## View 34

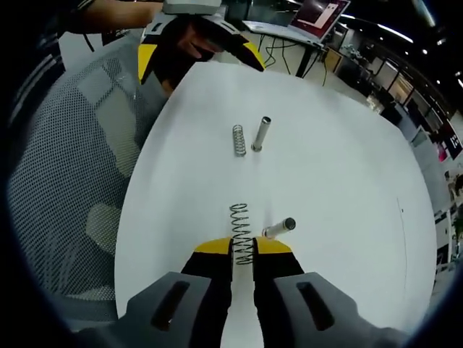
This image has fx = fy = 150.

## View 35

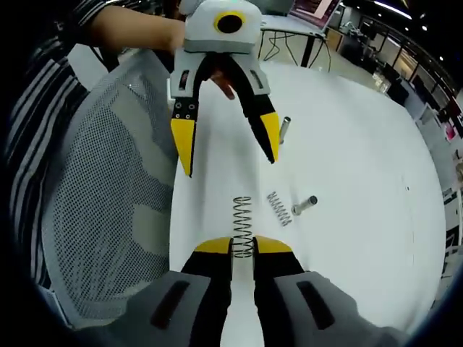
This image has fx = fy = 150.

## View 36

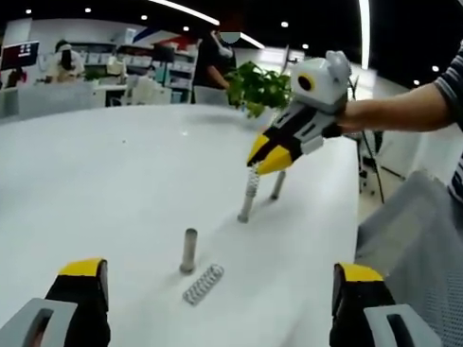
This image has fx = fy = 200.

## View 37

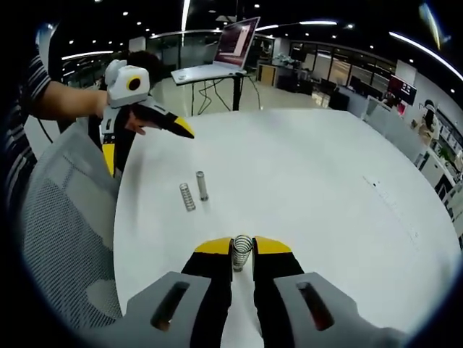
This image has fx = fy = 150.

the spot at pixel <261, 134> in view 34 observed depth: 201 mm
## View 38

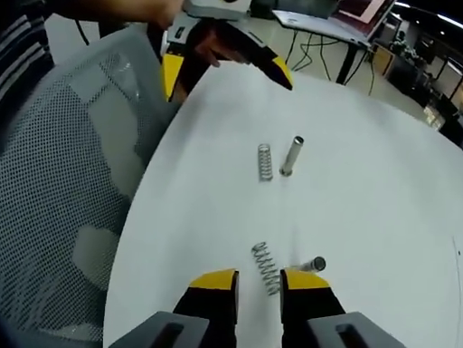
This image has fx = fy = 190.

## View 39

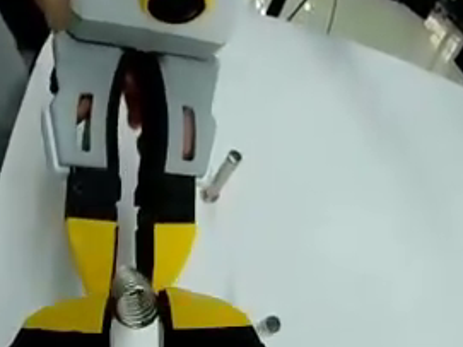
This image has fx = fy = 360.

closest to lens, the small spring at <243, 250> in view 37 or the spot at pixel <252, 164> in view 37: The small spring at <243, 250> in view 37
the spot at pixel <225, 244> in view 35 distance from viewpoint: 98 mm
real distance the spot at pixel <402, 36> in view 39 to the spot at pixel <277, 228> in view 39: 3834 mm
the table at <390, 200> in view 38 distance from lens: 216 mm
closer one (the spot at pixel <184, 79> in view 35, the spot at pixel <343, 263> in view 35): The spot at pixel <184, 79> in view 35
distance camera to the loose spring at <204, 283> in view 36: 180 mm
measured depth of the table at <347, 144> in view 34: 286 mm
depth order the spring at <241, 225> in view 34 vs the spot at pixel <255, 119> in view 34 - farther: The spot at pixel <255, 119> in view 34
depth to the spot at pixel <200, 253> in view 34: 82 mm
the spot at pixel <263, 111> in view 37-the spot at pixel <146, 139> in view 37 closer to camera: The spot at pixel <146, 139> in view 37
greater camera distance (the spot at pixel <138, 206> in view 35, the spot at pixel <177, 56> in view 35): The spot at pixel <138, 206> in view 35
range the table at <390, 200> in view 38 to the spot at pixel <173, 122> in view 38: 365 mm
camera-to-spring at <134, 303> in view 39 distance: 120 mm
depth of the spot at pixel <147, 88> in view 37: 204 mm
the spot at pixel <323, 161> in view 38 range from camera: 252 mm
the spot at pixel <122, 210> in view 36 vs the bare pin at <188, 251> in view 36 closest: The bare pin at <188, 251> in view 36
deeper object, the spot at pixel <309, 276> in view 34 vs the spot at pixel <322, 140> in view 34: The spot at pixel <322, 140> in view 34
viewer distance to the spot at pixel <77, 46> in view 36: 2741 mm
